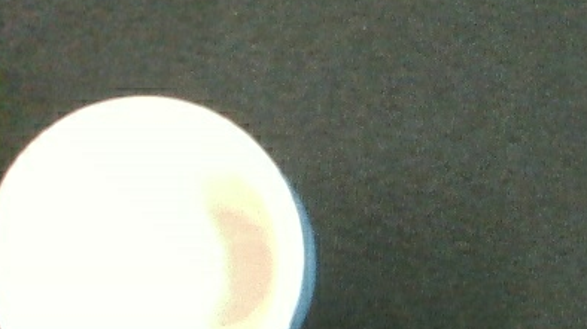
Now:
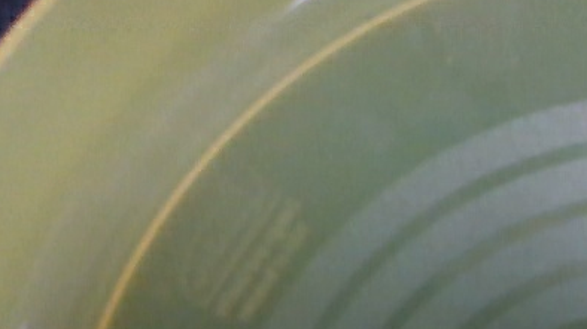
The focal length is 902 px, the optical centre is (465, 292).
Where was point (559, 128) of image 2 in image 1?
out of view
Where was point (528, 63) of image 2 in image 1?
out of view
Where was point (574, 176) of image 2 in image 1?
out of view
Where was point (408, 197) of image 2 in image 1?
out of view
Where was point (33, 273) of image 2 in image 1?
out of view
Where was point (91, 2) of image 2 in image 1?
out of view
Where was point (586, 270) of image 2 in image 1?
out of view
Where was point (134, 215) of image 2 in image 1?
out of view
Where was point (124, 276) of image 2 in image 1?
out of view
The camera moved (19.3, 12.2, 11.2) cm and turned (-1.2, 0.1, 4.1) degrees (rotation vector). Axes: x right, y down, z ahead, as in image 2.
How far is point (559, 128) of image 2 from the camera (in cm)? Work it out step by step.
In image 1: out of view, so can't triangulate
Depth by eye ≈ 11.3 cm
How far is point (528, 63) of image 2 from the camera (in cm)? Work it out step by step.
In image 1: out of view, so can't triangulate
Depth by eye ≈ 11.3 cm
